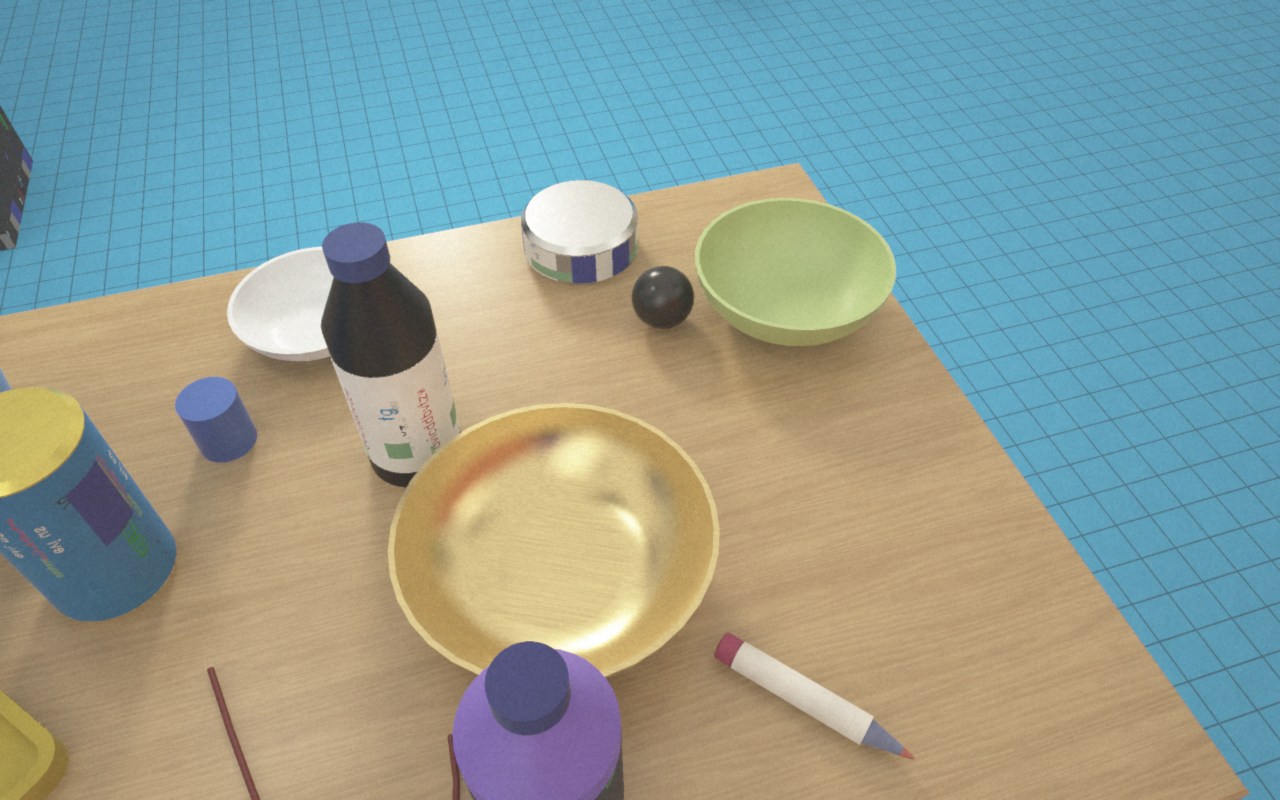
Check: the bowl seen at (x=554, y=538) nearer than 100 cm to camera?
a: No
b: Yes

b

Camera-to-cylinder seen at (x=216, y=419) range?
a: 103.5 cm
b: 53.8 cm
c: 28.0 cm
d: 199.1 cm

b

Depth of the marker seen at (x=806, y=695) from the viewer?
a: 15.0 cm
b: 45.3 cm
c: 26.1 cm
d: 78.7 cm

b

